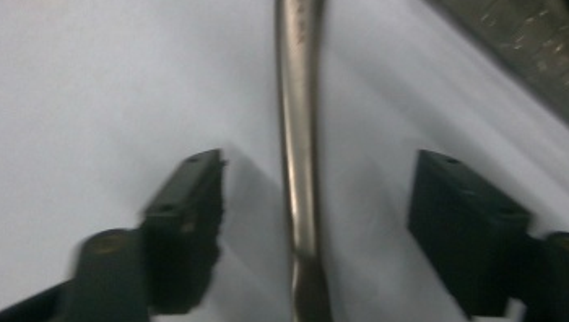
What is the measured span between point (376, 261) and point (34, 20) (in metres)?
0.139

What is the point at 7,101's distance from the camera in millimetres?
115

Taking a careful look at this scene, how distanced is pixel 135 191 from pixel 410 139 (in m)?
0.090

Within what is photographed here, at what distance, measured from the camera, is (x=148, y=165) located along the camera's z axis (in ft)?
0.372

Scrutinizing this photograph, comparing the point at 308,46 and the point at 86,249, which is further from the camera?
the point at 308,46

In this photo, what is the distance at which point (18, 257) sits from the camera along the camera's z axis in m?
0.109

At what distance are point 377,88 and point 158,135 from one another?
2.92 inches

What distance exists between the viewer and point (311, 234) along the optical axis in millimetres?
109

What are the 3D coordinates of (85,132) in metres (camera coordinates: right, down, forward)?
(-0.065, -0.009, 0.115)

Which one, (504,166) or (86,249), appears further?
(504,166)

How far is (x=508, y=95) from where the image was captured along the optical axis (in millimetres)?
119

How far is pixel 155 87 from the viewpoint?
0.117 m

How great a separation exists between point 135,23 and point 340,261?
0.341 ft

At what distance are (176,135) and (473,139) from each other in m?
0.098

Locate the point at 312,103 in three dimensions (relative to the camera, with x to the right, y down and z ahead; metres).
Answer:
(0.009, -0.019, 0.117)

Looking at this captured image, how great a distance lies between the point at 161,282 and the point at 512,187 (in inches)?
4.32

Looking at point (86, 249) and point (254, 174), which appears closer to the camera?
point (86, 249)

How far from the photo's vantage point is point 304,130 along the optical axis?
11.6cm

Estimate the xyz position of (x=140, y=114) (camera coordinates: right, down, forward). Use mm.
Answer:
(-47, -15, 116)

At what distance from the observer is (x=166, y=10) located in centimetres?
12.0

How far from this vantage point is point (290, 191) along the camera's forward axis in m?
0.111
